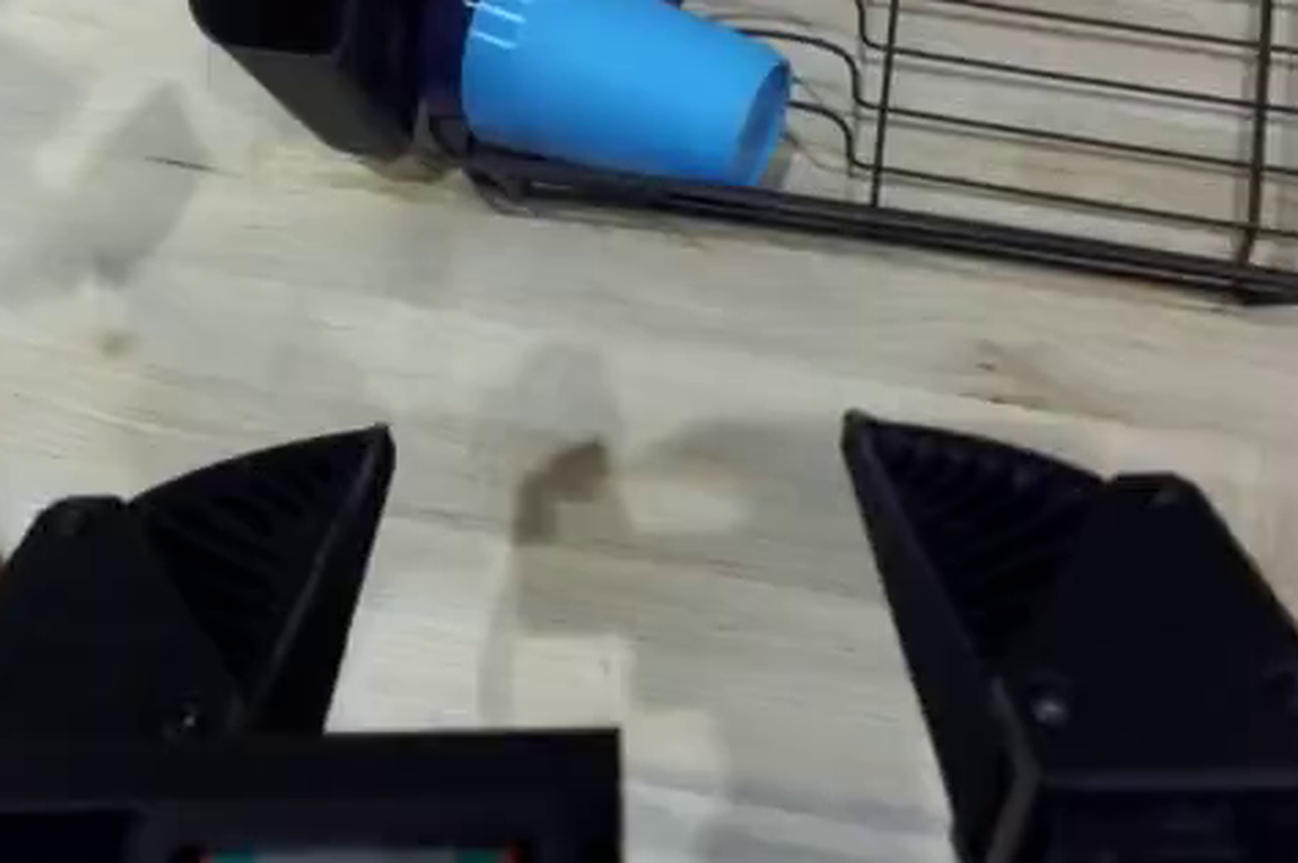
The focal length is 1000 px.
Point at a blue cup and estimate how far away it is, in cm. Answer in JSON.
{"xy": [597, 80], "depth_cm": 34.4}
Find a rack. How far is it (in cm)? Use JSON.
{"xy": [1113, 96], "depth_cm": 44.4}
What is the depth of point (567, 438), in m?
0.428
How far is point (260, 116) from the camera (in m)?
0.449
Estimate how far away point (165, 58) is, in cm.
45.3
